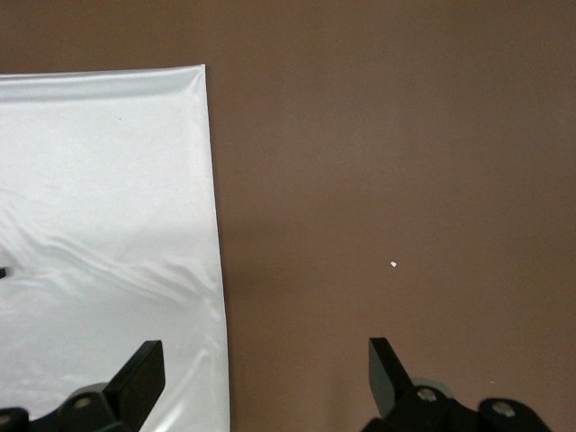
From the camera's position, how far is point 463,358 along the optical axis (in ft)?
2.088

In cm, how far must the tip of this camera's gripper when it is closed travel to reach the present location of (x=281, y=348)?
49.7

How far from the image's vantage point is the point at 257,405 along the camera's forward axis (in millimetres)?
639

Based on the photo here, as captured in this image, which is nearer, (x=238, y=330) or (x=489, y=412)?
(x=489, y=412)

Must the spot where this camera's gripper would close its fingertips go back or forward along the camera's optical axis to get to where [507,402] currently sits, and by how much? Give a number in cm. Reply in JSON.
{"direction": "back", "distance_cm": 6.8}

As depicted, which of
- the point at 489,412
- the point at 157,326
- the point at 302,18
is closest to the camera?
the point at 489,412

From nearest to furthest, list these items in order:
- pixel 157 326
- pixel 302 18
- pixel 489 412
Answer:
pixel 489 412 → pixel 302 18 → pixel 157 326

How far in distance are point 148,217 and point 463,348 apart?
61.3 cm

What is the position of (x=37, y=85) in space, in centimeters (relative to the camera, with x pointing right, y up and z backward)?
(-41.7, 21.7, -56.9)

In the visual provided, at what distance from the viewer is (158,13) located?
56.5 cm

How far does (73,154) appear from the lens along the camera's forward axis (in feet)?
1.917

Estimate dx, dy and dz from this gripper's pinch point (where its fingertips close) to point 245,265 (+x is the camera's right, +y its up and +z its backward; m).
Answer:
(-0.068, -0.024, -0.447)

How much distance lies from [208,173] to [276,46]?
0.786 feet

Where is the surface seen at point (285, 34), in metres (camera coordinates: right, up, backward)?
(-0.007, 0.302, -0.572)

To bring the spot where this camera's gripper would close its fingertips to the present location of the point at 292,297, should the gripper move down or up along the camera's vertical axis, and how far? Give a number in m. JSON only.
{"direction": "down", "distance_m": 0.082}

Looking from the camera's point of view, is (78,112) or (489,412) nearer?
(489,412)

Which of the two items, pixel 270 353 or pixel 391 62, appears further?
pixel 270 353

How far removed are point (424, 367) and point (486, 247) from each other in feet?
0.806

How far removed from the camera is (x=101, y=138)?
0.582m

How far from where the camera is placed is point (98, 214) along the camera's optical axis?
59.6 centimetres

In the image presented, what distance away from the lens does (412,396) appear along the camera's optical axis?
10.5cm

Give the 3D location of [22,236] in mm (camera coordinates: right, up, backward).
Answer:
(-464, -33, -597)

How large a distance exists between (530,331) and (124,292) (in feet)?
2.419

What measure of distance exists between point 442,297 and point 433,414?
58.5cm

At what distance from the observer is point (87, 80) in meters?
0.570

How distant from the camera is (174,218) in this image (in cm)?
59.8

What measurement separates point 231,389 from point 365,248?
0.354 metres
